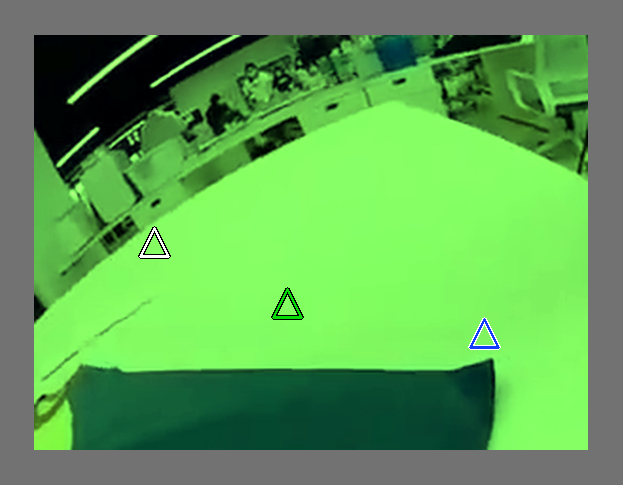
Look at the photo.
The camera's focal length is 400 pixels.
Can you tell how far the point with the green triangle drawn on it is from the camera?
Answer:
About 30.4 centimetres
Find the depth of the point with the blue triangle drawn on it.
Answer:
About 17.9 centimetres
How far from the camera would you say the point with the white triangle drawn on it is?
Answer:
About 86.0 centimetres
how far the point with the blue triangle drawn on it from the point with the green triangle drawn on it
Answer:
About 16.2 centimetres
